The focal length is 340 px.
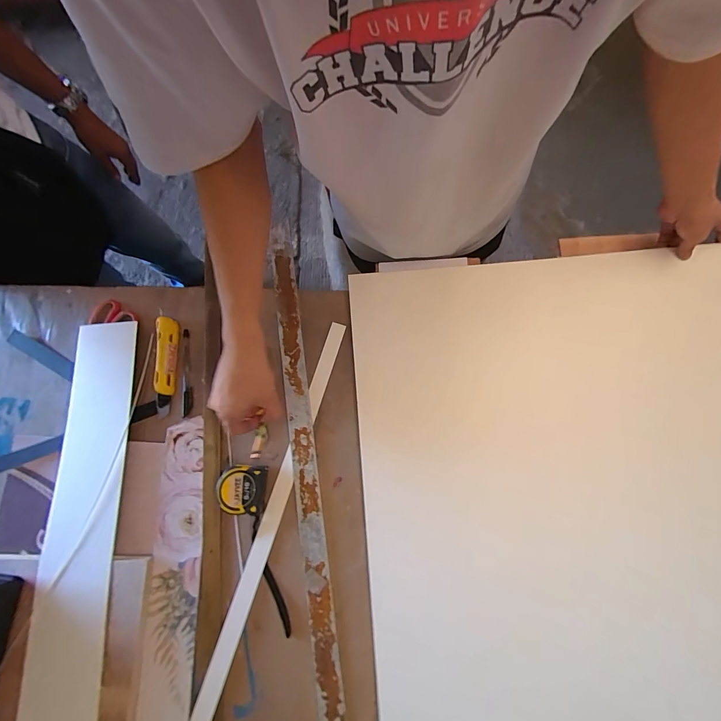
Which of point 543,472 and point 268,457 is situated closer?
point 268,457

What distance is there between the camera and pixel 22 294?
0.609m

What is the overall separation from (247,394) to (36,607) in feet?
1.414

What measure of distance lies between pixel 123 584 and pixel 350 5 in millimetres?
685

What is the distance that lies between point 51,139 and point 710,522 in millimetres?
1342

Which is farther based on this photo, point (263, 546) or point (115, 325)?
point (115, 325)

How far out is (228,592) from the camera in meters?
0.510

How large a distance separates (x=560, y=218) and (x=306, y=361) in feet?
4.792

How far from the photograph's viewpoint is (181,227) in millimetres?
1498

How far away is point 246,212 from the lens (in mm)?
398

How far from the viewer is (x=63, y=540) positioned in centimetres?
51.8

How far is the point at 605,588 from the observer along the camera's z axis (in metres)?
0.565

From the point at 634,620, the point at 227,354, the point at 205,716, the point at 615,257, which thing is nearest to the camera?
the point at 227,354

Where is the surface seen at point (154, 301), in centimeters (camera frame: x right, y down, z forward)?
(-35.5, -10.3, 60.1)

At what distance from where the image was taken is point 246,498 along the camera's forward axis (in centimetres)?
50.2

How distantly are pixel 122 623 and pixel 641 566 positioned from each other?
0.804 meters

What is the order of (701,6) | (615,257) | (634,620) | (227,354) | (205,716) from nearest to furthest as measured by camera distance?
(701,6), (227,354), (205,716), (634,620), (615,257)

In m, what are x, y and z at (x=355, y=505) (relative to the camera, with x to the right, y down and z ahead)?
(-0.006, 0.218, 0.528)

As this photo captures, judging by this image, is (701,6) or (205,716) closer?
(701,6)

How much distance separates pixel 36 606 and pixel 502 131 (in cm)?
81.4

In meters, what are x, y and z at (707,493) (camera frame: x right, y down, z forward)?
(0.601, 0.230, 0.585)

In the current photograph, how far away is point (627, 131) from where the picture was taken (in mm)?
1305

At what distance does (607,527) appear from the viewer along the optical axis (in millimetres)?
632
